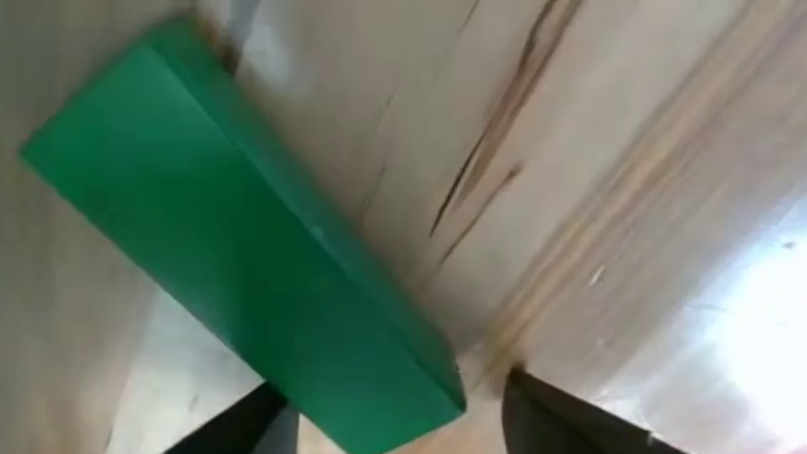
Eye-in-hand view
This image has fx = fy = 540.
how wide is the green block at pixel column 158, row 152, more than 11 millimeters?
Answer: Yep
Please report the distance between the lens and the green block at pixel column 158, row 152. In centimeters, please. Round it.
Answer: Roughly 6 centimeters
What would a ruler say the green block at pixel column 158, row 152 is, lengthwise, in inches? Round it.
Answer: Roughly 3 inches
